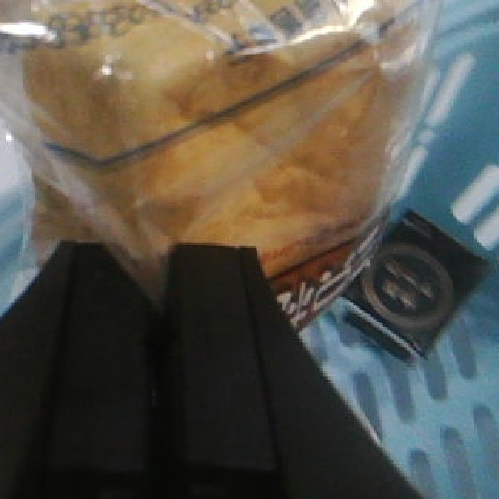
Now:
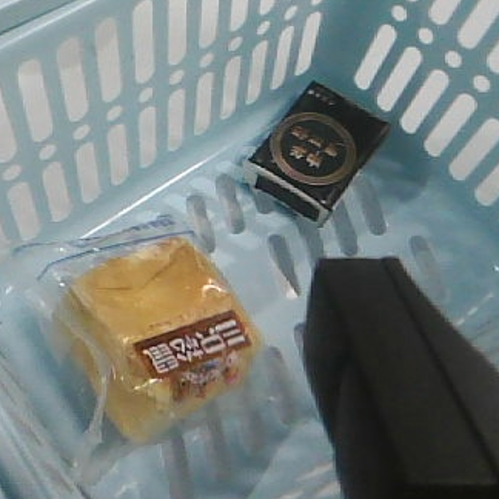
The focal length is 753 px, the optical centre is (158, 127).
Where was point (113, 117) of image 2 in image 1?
hidden
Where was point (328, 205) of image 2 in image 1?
[421, 350]
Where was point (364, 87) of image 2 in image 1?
[463, 220]
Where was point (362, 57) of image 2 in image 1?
[463, 190]
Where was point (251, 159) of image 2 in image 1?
[343, 294]
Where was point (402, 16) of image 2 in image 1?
out of view
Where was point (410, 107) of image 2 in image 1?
out of view
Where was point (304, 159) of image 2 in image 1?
[397, 297]
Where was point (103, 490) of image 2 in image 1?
out of view
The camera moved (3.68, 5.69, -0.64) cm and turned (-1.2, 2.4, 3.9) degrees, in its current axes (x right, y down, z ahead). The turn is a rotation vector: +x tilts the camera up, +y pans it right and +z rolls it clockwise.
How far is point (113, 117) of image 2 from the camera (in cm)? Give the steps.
In image 1: hidden, so can't triangulate
Estimated depth ≈ 36.8 cm
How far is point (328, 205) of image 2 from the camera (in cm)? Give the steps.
In image 1: (421, 350)
Lens distortion: small
With the camera's turn undone = (421, 350) rotated by (1.2, -2.4, -3.9) degrees = (398, 313)
Shift in y = 313 - 205 = 108 px
Pixels from centre = 313 - 127 = 186 px
Depth = (focal length × move down - pixels from centre × move ahead) / shift = (753 × 5.69 - 186 × (-0.64)) / 108 = (4284.57 - (-119.04)) / 108 = 4403.61 / 108 = 40.8 cm
